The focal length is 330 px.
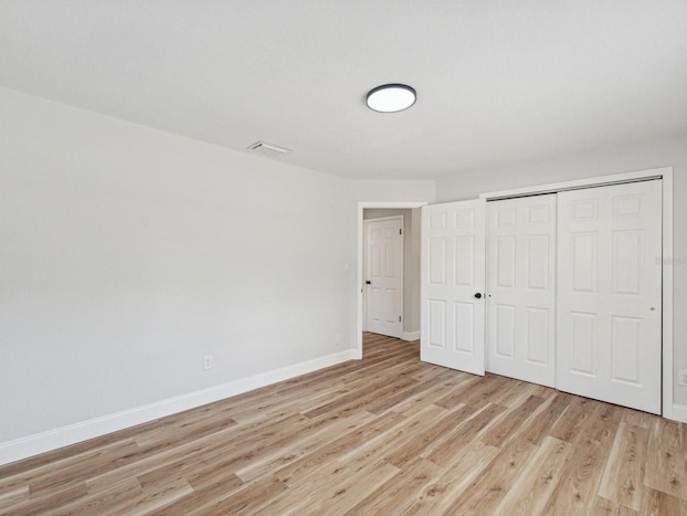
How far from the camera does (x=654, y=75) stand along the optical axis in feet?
6.57

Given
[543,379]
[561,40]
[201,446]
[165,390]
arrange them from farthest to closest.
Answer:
[543,379] → [165,390] → [201,446] → [561,40]

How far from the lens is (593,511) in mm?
1813

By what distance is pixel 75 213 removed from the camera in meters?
2.49

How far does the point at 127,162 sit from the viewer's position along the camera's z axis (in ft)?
8.96

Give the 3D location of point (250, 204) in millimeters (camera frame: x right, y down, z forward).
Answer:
(-993, -562, 3530)

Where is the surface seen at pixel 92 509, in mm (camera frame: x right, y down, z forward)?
(-1393, 1395, 1825)

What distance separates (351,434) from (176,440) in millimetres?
1347

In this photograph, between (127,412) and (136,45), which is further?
(127,412)

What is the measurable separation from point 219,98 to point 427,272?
3.19 m

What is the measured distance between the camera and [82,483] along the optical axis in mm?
2038

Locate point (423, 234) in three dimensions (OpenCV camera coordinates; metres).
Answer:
(1.08, -0.31, 4.47)

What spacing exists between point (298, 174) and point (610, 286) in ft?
11.4

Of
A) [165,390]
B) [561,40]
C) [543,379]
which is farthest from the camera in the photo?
[543,379]

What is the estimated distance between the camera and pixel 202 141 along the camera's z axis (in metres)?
3.16

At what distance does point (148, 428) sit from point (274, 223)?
222 cm

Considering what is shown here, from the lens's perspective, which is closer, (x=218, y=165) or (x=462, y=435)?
(x=462, y=435)

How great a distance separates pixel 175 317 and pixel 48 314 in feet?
2.84

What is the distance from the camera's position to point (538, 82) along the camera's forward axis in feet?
6.85

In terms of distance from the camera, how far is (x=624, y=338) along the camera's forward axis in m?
3.16

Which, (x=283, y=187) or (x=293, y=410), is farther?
(x=283, y=187)

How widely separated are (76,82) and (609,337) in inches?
191

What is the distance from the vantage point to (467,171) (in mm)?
4190
